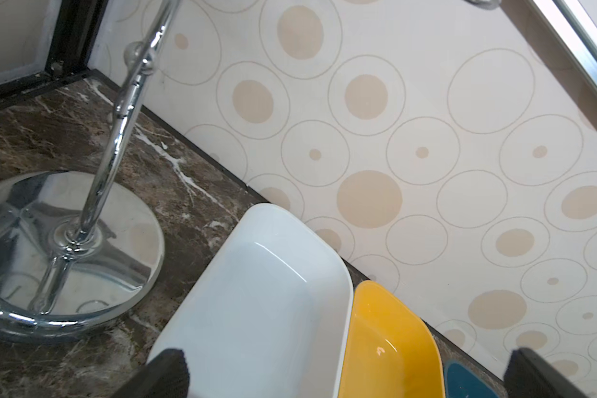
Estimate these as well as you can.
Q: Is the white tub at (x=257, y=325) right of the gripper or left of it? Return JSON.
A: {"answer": "left"}
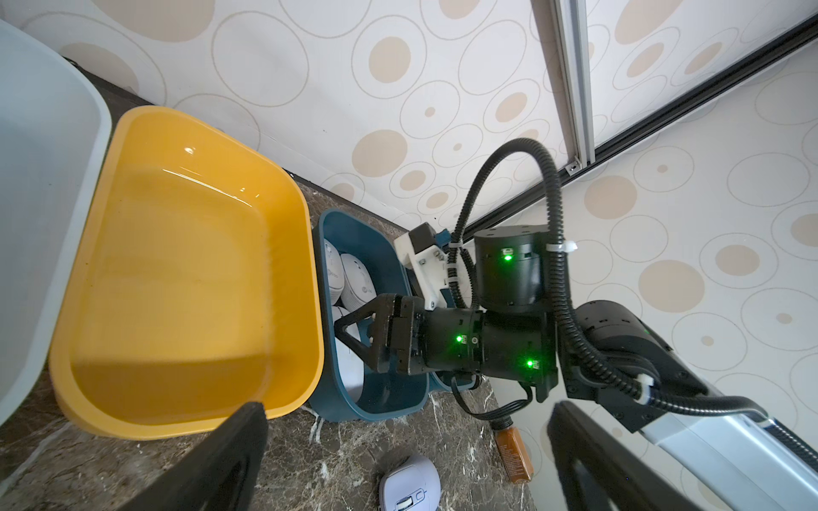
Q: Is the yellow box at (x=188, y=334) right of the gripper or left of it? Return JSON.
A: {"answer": "left"}
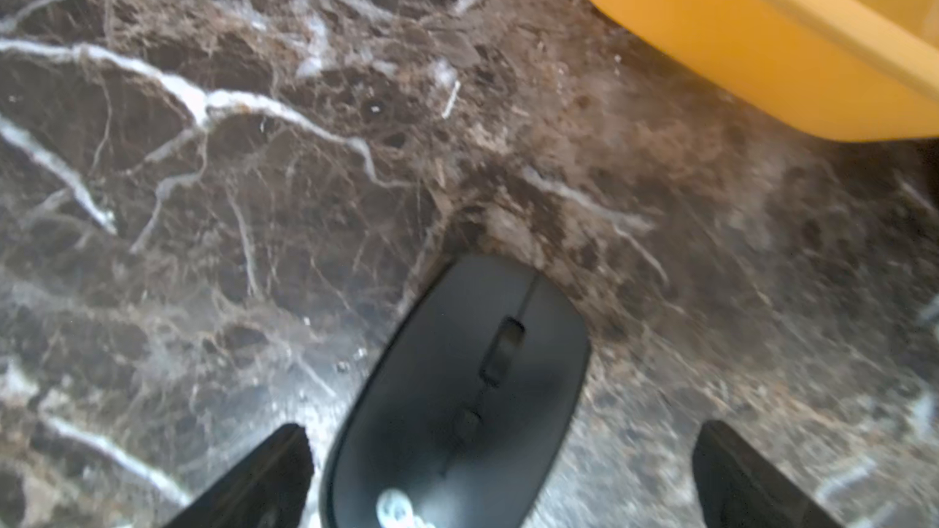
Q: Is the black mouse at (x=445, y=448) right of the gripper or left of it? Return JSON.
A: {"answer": "left"}
